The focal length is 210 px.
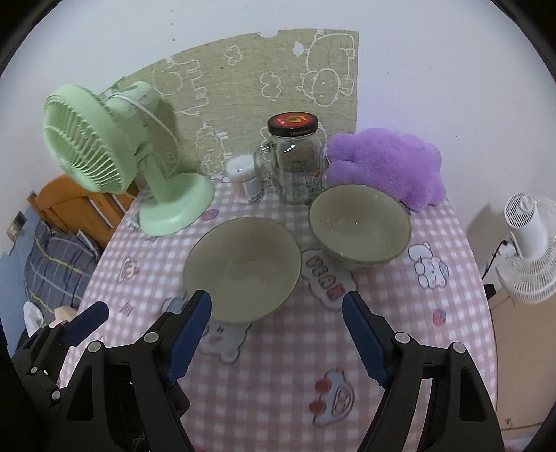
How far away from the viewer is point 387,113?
295 mm

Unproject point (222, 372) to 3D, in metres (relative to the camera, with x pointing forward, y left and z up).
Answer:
(0.206, 0.062, -0.153)

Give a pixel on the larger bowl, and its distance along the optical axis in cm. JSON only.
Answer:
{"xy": [242, 268], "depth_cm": 26.0}

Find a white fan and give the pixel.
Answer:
[525,240]

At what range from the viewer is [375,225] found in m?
0.26

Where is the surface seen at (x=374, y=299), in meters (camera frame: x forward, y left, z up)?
(0.239, -0.122, -0.076)

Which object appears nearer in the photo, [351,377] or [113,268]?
[351,377]

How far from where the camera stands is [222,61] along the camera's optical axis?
0.26 metres

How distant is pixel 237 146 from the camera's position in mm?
394

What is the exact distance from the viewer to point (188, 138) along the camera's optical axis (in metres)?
0.38

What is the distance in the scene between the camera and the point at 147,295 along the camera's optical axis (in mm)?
279

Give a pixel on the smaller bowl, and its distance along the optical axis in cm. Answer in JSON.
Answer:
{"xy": [360, 226], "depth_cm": 27.2}

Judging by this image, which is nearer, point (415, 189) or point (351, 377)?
point (351, 377)

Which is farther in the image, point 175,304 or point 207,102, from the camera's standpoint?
point 207,102

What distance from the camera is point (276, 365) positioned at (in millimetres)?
207

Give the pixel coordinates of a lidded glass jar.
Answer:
[295,163]

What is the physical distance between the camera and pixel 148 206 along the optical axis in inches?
15.13

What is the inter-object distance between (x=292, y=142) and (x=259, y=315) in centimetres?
22.0

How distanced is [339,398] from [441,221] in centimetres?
32.5

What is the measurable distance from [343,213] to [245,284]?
0.16 metres

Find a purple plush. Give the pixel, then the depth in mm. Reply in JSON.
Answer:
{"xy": [386, 163], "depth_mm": 286}

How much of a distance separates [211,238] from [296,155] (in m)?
0.16
